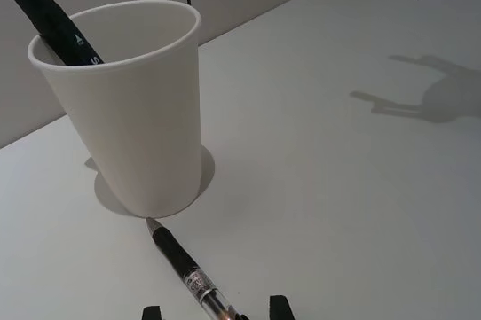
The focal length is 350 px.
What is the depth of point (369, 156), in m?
0.25
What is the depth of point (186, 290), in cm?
19.0
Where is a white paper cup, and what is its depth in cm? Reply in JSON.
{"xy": [130, 105], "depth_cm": 15.7}
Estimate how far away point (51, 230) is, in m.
0.23
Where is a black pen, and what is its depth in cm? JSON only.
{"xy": [55, 27], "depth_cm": 17.3}
